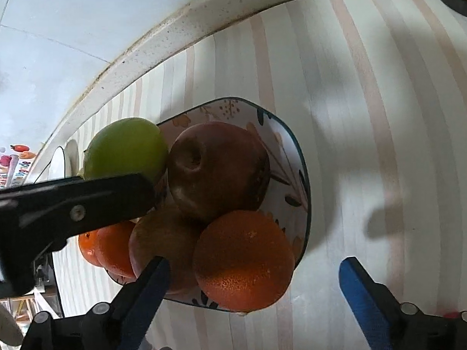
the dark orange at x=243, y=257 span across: 5.0 cm
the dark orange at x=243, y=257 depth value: 10.2 cm
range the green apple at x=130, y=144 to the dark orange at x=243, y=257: 8.6 cm
